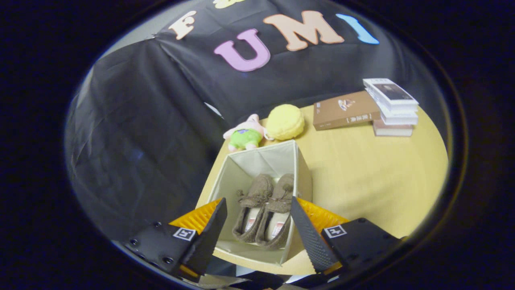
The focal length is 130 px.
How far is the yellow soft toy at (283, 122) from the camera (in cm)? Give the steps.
Real size ≈ 15.2 cm
Edge pixels: (266, 122), (304, 122)
Size in pixels = 304 − 266 = 38 px
Depth = focal length × real size / size in pixels = 130 × 15.2 / 38 = 52.0 cm
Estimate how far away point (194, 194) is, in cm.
61.3
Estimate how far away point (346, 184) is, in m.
0.309
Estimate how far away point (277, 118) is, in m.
0.507
